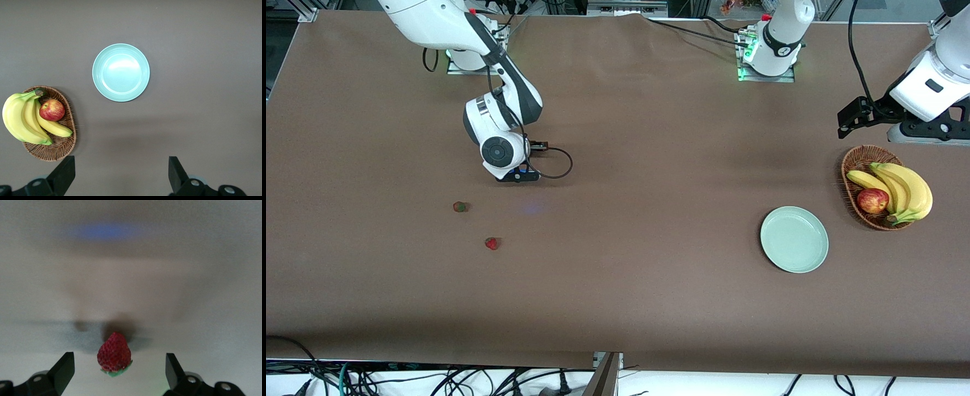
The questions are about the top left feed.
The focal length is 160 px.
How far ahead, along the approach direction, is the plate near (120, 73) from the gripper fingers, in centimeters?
Approx. 41.1 cm.
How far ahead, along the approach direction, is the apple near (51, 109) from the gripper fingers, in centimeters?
Approx. 34.8 cm.
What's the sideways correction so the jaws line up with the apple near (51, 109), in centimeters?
Left: 25.1 cm.
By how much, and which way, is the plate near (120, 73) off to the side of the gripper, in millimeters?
Left: 32 mm.
